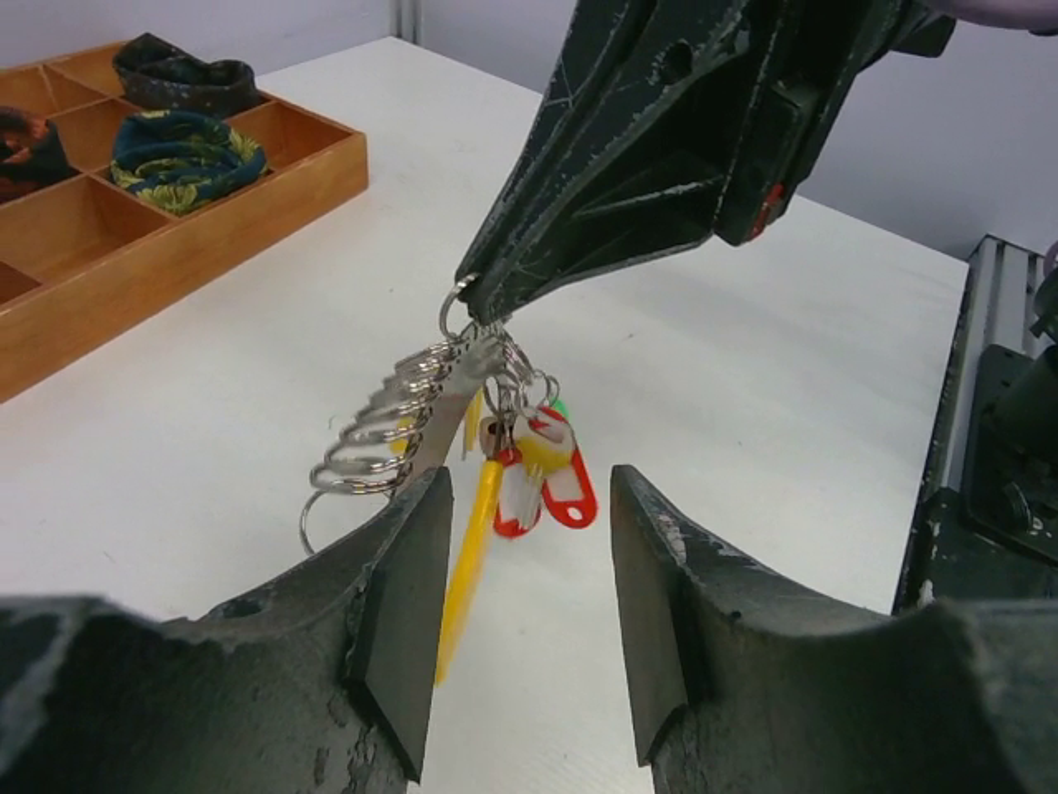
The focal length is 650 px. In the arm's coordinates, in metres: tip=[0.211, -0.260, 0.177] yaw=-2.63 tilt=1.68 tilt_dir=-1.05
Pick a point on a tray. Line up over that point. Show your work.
Tray: at (93, 227)
Spot straight below the gripper: (488, 731)
Gap right in the image ≈ -0.280 m
Gap up in the image ≈ 0.296 m
Image right, in the arm's axes = (cos(yaw), sin(yaw)) = (cos(-2.63), sin(-2.63)) = (-0.872, -0.490)
Image up, in the arm's axes = (-sin(yaw), cos(yaw)) = (0.490, -0.872)
Move = gap right × image right + gap up × image up = -0.280 × (-0.872, -0.490) + 0.296 × (0.490, -0.872) = (0.389, -0.121) m
Goal = tip + move = (0.211, -0.260) + (0.389, -0.121) = (0.600, -0.381) m
Length of the move = √(0.389² + (-0.121)²) = 0.407 m
Already lined up (within 0.02 m)? 0.407 ≥ 0.02, so no
